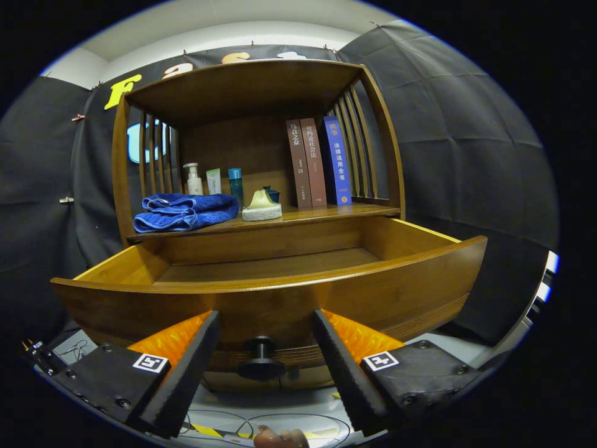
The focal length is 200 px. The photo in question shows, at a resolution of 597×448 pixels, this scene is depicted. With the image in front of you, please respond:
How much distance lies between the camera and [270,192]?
54.4cm

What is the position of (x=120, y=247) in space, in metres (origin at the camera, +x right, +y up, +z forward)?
(-1.059, -0.156, 0.874)

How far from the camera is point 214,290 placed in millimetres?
120

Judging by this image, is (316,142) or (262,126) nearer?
(316,142)

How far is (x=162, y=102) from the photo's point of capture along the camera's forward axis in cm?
34.0

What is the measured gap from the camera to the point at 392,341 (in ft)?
0.27

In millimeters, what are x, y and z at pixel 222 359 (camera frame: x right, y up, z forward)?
(-57, -130, 124)

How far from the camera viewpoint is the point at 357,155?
1.593ft

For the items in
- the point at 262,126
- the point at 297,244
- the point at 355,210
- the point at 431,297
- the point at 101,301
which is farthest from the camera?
the point at 262,126

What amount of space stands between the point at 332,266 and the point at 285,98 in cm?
53.4

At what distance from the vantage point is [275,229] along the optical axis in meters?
0.45

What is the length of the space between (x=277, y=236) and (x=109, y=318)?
375 mm

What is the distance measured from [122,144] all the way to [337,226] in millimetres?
520

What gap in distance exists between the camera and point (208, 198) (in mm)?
360

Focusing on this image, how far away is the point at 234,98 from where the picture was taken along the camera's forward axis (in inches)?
17.14

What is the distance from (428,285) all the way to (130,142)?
134.3cm

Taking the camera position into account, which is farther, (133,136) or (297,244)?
(133,136)
